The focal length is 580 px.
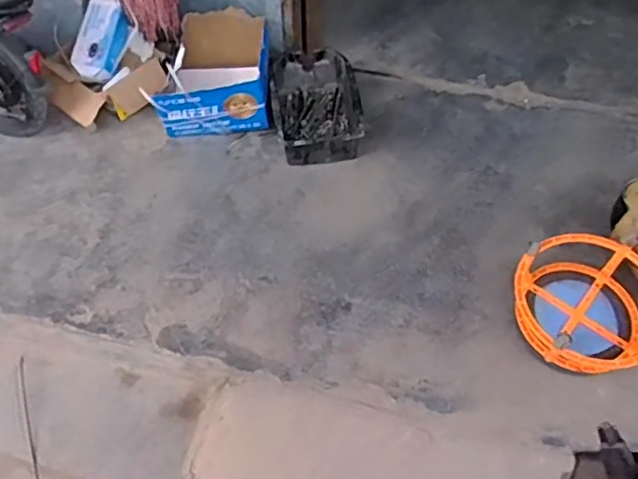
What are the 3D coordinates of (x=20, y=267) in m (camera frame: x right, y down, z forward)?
(-0.765, 0.071, 1.467)

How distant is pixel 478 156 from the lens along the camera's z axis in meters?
1.631

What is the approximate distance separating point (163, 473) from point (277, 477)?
1.120 ft

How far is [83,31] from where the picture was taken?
68.11 inches

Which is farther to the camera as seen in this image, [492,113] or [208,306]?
[492,113]

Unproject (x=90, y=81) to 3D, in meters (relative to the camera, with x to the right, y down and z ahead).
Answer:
(-0.689, -0.475, 1.730)

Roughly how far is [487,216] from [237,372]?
30.22 inches

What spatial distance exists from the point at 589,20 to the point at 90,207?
1.659 metres

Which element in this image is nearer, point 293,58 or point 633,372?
point 633,372

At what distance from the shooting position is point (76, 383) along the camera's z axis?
1442mm

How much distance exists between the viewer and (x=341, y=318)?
1428 millimetres

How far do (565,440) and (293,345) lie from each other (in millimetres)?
628

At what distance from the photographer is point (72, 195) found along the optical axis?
5.172 ft

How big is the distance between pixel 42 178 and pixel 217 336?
2.394 feet

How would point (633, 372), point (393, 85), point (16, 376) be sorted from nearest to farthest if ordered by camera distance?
point (633, 372)
point (16, 376)
point (393, 85)

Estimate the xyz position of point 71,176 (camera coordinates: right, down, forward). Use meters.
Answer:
(-0.681, -0.173, 1.577)

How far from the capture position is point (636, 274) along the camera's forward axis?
4.400ft

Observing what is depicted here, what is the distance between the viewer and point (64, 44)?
5.834 ft

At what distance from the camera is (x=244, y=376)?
135.9 cm

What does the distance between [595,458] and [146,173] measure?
1.365 meters

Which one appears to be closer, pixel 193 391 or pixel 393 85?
pixel 193 391

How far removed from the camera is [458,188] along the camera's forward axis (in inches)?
63.19

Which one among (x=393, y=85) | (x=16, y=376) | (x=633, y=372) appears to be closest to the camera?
(x=633, y=372)
